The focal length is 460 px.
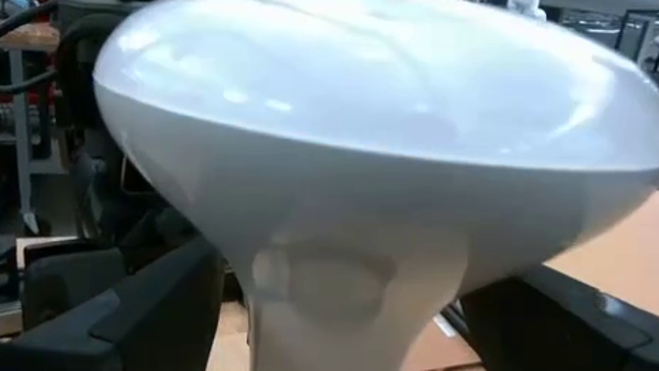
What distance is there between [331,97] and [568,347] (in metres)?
0.051

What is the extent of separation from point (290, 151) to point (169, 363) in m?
0.040

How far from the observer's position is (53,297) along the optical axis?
0.490 feet

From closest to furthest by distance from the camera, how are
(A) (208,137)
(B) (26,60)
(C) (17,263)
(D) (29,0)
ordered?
(A) (208,137), (C) (17,263), (B) (26,60), (D) (29,0)

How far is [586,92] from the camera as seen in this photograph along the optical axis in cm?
6.4

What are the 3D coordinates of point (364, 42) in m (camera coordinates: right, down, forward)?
(0.005, -0.020, 0.064)

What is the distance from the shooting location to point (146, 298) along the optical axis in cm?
6.8

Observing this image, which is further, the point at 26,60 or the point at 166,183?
the point at 26,60

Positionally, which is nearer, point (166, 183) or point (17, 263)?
point (166, 183)

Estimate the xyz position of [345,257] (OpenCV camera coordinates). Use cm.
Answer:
(0.2, 1.0, 6.8)

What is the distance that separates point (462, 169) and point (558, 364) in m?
0.038

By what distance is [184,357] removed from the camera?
7.7 centimetres

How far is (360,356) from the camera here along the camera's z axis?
0.272 ft

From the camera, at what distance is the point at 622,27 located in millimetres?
4705

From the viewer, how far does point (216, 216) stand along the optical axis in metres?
0.067

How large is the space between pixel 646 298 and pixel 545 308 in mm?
713

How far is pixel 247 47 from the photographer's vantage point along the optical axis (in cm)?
6.4

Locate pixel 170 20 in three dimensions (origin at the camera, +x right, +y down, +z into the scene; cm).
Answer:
(-2.5, -2.6, 7.1)

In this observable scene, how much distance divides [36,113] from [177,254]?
2715mm

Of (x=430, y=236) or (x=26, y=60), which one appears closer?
(x=430, y=236)

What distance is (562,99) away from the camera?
63mm

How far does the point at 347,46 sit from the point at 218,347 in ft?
1.490

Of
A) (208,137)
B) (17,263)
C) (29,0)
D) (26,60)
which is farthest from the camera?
(29,0)
